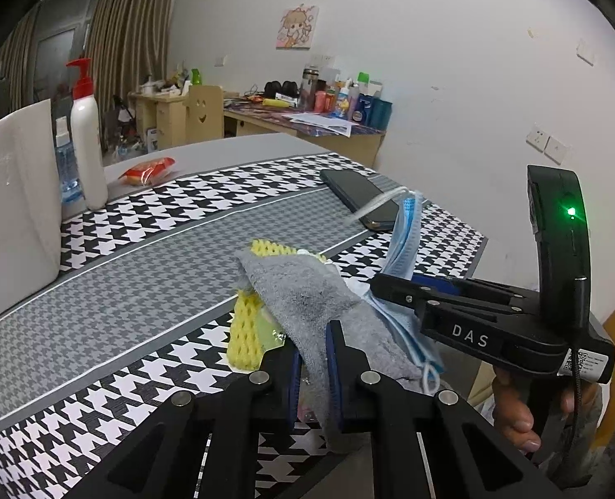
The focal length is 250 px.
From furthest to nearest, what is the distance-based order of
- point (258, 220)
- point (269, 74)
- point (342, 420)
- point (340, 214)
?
point (269, 74), point (340, 214), point (258, 220), point (342, 420)

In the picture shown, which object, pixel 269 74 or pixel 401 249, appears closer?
pixel 401 249

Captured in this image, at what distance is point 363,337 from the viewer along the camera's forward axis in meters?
0.117

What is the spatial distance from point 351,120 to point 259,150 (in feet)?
2.468

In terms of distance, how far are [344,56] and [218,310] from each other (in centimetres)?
136.3

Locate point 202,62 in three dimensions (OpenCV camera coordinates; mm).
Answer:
(-1025, -1839, 1830)

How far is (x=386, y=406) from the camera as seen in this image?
0.058 m

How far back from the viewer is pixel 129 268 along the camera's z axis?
185 mm

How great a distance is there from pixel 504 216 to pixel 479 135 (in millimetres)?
348

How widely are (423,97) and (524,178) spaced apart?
542 millimetres

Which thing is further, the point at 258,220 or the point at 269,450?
the point at 258,220

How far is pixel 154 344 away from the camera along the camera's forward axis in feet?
0.461

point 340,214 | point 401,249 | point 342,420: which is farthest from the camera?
point 340,214

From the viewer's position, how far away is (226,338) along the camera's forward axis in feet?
0.517

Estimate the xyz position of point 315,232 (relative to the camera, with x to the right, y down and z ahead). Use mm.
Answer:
(9, -19, 275)

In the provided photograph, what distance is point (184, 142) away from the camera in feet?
5.060

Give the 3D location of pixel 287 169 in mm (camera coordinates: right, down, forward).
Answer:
(-33, -133, 409)

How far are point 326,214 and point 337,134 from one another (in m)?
0.562

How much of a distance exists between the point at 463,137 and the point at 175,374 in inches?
44.94

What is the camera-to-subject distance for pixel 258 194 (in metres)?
0.321

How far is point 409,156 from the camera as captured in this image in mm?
1033

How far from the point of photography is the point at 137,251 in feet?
0.667

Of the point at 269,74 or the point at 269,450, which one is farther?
the point at 269,74
